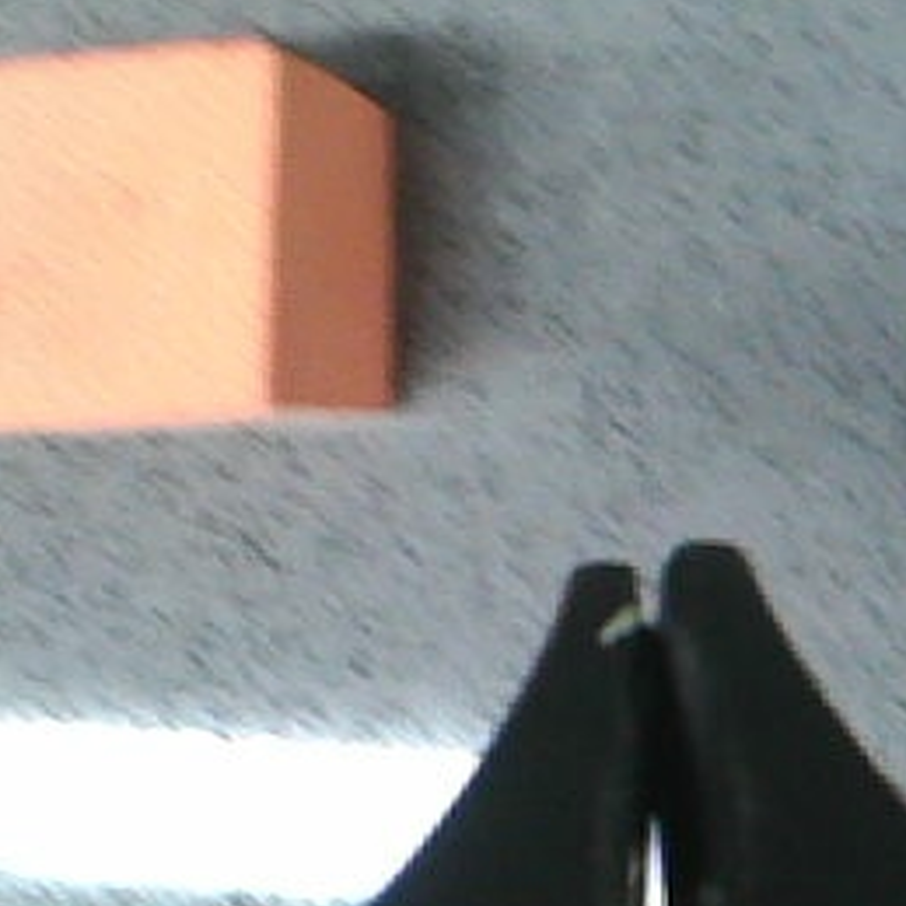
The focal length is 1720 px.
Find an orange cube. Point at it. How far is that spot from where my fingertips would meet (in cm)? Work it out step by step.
Where the fingertips would meet: at (694, 690), depth: about 11.7 cm
Orange cube: at (152, 225), depth: about 26.9 cm
Ahead = object depth - fingertip depth = 26.9 - 11.7 = 15.2 cm
Right of the fingertips: about -8.1 cm
Down from the fingertips: about -3.1 cm
Total distance = sqrt(ahead^2 + right^2 + down^2) = sqrt(15.2^2 + (-8.1)^2 + (-3.1)^2) = 17.5 cm
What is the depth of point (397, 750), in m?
0.314
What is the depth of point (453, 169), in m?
0.328
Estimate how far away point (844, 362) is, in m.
0.311
